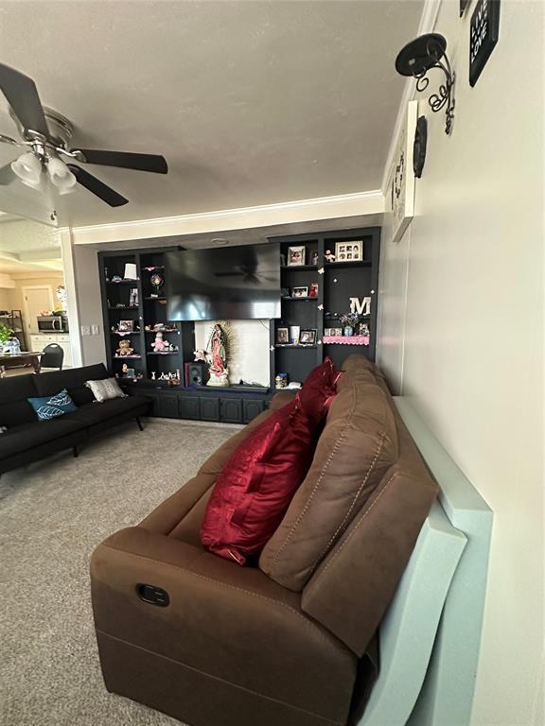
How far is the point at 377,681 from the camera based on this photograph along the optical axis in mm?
770

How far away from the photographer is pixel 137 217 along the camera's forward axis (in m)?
3.47

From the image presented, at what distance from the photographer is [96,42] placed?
131cm

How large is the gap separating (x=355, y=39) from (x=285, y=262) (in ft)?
7.44

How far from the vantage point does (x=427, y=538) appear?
25.1 inches

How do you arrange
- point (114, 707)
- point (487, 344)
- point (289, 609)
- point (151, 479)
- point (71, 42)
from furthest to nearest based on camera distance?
point (151, 479), point (71, 42), point (114, 707), point (289, 609), point (487, 344)

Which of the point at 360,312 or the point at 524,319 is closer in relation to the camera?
the point at 524,319

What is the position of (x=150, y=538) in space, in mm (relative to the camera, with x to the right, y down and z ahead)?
(-393, 567, 976)

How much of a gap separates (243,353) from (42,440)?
7.54 ft

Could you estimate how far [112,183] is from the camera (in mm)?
2594

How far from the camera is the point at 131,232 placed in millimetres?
3641

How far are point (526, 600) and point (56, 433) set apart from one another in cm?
313

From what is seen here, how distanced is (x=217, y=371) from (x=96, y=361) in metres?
1.72

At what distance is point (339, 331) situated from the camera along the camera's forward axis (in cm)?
347

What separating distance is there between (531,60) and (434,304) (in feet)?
2.08

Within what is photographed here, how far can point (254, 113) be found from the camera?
1.77m

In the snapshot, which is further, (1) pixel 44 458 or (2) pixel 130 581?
(1) pixel 44 458

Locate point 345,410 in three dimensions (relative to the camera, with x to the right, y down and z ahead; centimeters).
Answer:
(21, 14, 87)

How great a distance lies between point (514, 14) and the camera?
0.56 m

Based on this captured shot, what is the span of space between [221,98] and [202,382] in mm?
2981

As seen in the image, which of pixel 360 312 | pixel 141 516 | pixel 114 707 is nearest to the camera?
pixel 114 707

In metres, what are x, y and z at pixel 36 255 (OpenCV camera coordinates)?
(-4.63, -2.11, 5.93)

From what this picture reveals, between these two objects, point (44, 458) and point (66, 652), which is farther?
point (44, 458)
